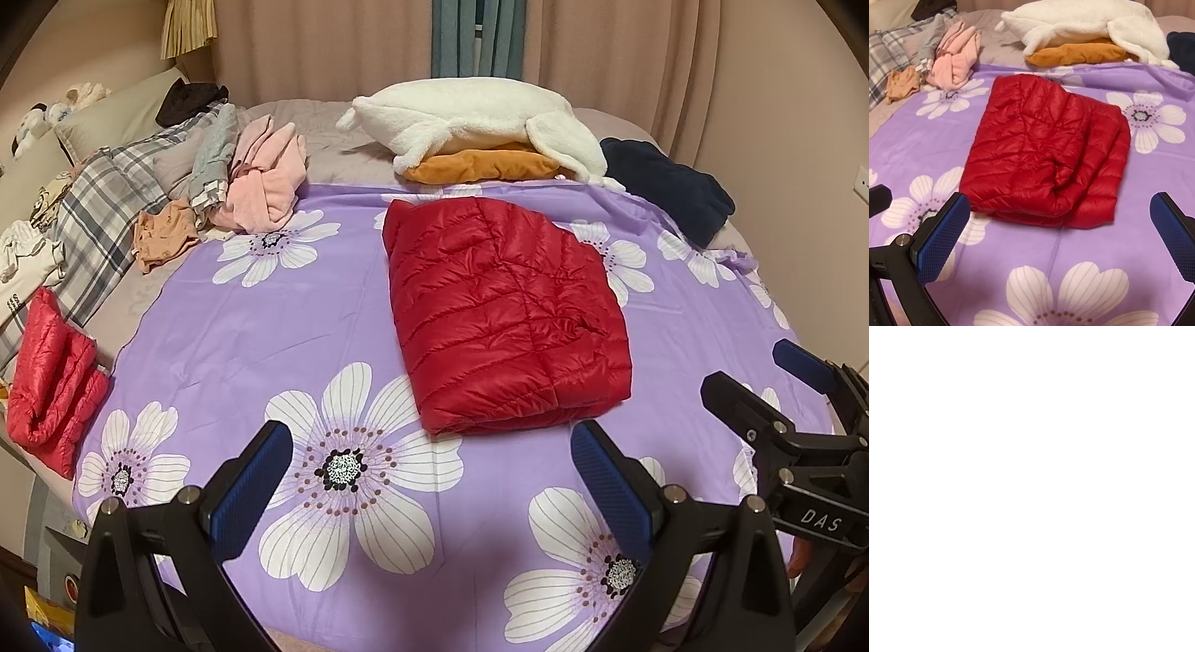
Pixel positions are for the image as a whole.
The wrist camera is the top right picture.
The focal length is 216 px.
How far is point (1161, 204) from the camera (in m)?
0.099
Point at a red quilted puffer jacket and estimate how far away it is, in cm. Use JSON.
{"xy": [1045, 154], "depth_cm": 27.1}
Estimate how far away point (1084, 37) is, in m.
0.606
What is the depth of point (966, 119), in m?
0.544
